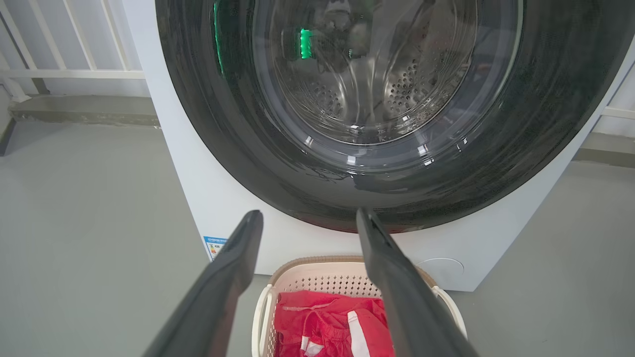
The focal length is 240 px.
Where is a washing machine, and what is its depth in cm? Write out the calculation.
Position in the image: (409, 108)
Endpoints: (167, 145), (579, 145)
Apparent size = 579 - 167 = 412 px
True size ~ 55.8 cm
Depth = focal length * true size / apparent size = 240 * 55.8 / 412 = 32.5 cm
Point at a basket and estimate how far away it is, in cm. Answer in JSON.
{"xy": [325, 274], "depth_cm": 43.8}
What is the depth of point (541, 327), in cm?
45.2
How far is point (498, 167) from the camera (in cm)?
29.5
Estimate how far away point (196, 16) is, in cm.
23.5
